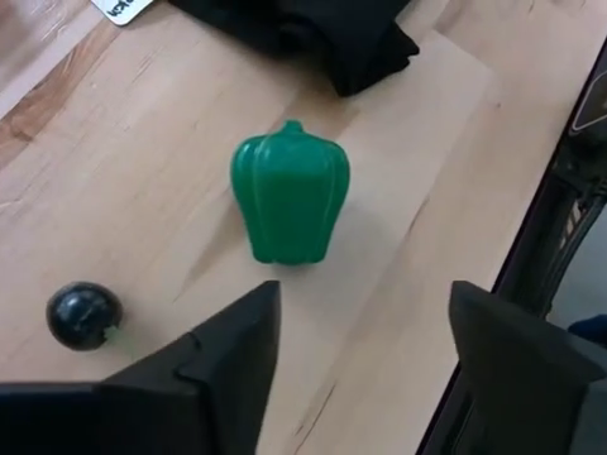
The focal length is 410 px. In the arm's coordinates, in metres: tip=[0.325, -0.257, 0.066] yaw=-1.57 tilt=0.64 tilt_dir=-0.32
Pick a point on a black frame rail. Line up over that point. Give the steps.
Black frame rail: pixel (534, 238)
Where the gripper would land: (320, 316)
Gap right in the image ≈ 0.113 m
Gap up in the image ≈ 0.041 m
Image right, in the arm's axes = (cos(yaw), sin(yaw)) = (cos(-1.57), sin(-1.57)) = (0.001, -1.000)
Image up, in the arm's axes = (-sin(yaw), cos(yaw)) = (1.000, 0.001)
Move = gap right × image right + gap up × image up = 0.113 × (0.001, -1.000) + 0.041 × (1.000, 0.001) = (0.041, -0.113) m
New position = tip + move = (0.325, -0.257) + (0.041, -0.113) = (0.366, -0.370) m
Length of the move = √(0.041² + (-0.113)²) = 0.120 m
Lined up before the move (within 0.02 m)? 0.120 ≥ 0.02, so no
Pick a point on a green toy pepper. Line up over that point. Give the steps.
Green toy pepper: pixel (290, 196)
Where the gripper would land: (320, 316)
Gap right in the image ≈ -0.020 m
Gap up in the image ≈ 0.041 m
Image right, in the arm's axes = (cos(yaw), sin(yaw)) = (cos(-1.57), sin(-1.57)) = (0.001, -1.000)
Image up, in the arm's axes = (-sin(yaw), cos(yaw)) = (1.000, 0.001)
Move = gap right × image right + gap up × image up = -0.020 × (0.001, -1.000) + 0.041 × (1.000, 0.001) = (0.041, 0.020) m
New position = tip + move = (0.325, -0.257) + (0.041, 0.020) = (0.366, -0.237) m
Length of the move = √(0.041² + 0.020²) = 0.046 m
Lined up before the move (within 0.02 m)? 0.046 ≥ 0.02, so no
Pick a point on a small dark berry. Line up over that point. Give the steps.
Small dark berry: pixel (85, 314)
Where the gripper would land: (320, 316)
Gap right in the image ≈ -0.091 m
Gap up in the image ≈ -0.001 m
Image right, in the arm's axes = (cos(yaw), sin(yaw)) = (cos(-1.57), sin(-1.57)) = (0.001, -1.000)
Image up, in the arm's axes = (-sin(yaw), cos(yaw)) = (1.000, 0.001)
Move = gap right × image right + gap up × image up = -0.091 × (0.001, -1.000) + (-0.001) × (1.000, 0.001) = (-0.001, 0.091) m
New position = tip + move = (0.325, -0.257) + (-0.001, 0.091) = (0.324, -0.166) m
Length of the move = √((-0.001)² + 0.091²) = 0.091 m
Lined up before the move (within 0.02 m)? 0.091 ≥ 0.02, so no
